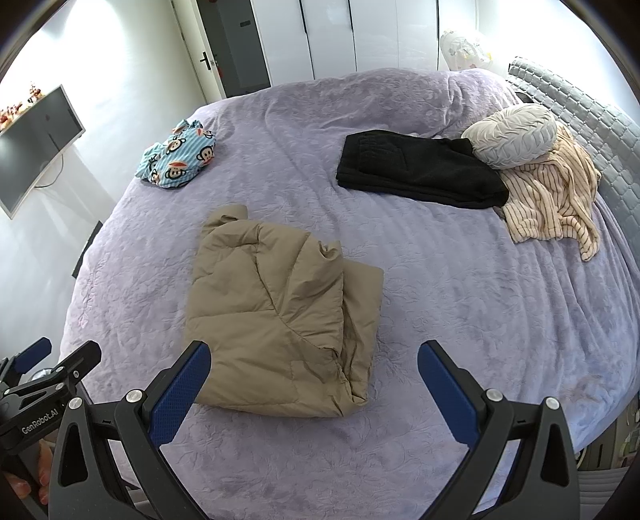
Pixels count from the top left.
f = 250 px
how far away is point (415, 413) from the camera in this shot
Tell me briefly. In this image, the depth of point (415, 413) is roughly 11.9 inches.
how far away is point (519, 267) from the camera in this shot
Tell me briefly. In this image, the depth of point (519, 267) is roughly 16.5 inches.
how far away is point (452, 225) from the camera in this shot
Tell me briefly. In this image, the depth of point (452, 225) is roughly 20.0 inches.
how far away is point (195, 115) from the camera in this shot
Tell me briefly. In this image, the depth of point (195, 115) is roughly 44.6 inches.
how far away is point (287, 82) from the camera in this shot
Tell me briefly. In this image, the depth of point (287, 82) is roughly 65.8 inches.
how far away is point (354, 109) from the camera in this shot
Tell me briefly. In this image, the depth of point (354, 109) is roughly 31.7 inches.
